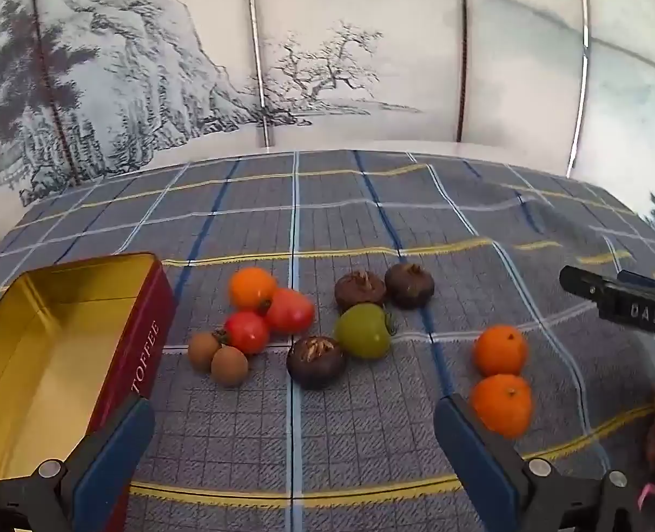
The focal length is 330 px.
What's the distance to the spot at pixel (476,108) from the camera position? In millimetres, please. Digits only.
748
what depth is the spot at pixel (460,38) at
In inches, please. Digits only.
24.9
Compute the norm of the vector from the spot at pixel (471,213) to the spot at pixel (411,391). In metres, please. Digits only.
0.281
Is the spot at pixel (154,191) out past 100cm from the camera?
No
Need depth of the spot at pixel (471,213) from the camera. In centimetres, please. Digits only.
39.7
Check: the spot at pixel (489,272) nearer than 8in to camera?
No
